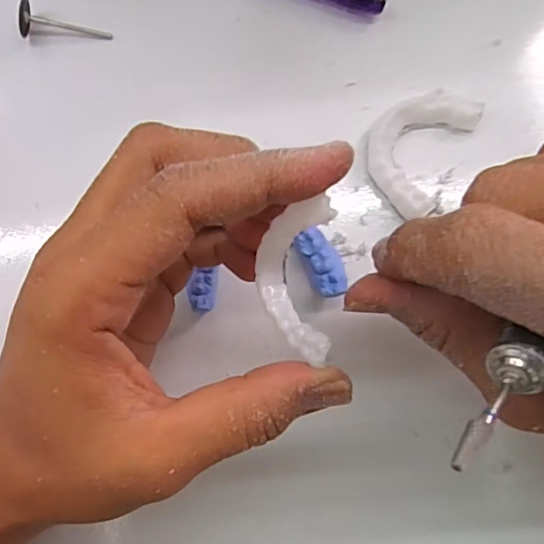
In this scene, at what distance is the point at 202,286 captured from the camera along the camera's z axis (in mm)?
217

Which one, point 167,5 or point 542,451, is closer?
point 542,451

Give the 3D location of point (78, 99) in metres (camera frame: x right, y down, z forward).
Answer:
(-0.098, -0.085, 0.246)

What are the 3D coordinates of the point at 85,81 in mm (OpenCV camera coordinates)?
(-95, -95, 247)

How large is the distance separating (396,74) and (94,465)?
0.219 m

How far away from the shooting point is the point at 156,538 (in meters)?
0.227

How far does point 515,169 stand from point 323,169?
0.053 m

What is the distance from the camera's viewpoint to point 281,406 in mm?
151

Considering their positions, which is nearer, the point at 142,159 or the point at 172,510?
the point at 142,159

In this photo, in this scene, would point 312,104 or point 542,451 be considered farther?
point 312,104

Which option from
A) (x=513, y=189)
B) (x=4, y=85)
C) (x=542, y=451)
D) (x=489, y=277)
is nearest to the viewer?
(x=489, y=277)

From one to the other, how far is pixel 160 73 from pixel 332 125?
0.089 meters

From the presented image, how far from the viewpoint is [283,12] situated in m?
0.258

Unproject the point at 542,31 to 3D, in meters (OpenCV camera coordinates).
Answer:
(0.121, -0.108, 0.260)

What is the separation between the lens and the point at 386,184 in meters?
0.238

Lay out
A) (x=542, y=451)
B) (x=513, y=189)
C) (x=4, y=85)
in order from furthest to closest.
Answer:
1. (x=4, y=85)
2. (x=542, y=451)
3. (x=513, y=189)

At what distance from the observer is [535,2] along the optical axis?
0.265m

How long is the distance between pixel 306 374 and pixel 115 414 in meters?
0.060

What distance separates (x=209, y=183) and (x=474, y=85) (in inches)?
6.75

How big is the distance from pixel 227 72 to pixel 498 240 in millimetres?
176

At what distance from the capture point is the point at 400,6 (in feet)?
0.853

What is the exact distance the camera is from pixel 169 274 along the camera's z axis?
0.192 m

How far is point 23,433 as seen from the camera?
0.142 meters
